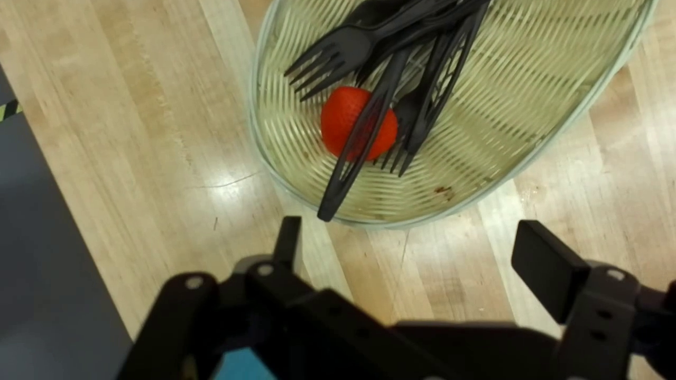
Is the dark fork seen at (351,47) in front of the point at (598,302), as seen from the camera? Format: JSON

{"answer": false}

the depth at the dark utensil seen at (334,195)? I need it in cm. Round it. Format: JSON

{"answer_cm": 20}

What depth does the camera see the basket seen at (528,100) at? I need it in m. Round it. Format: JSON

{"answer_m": 0.21}

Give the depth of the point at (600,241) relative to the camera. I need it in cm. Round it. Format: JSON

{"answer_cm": 25}

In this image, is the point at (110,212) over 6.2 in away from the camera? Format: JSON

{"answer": true}

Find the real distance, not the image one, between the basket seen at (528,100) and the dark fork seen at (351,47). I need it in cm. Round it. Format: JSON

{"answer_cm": 10}

